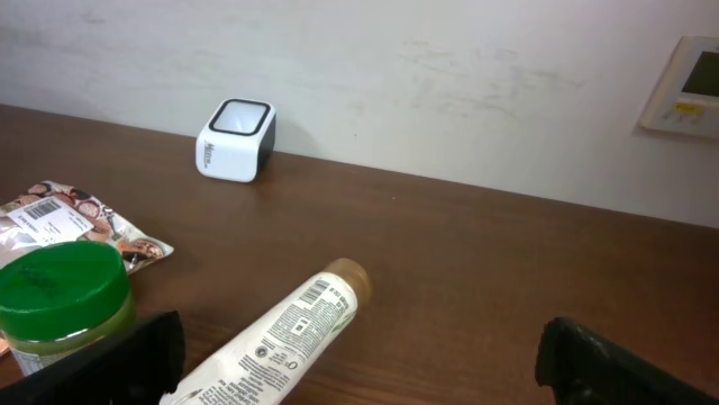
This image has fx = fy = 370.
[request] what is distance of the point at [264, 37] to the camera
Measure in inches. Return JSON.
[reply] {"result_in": 22.2}
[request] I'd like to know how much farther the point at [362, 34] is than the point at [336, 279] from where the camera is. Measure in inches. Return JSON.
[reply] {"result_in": 9.5}
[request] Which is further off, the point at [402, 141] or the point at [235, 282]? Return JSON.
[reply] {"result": "point at [402, 141]"}
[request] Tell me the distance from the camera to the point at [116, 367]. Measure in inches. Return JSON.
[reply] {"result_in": 2.8}
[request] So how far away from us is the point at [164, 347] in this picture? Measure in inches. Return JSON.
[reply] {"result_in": 3.5}
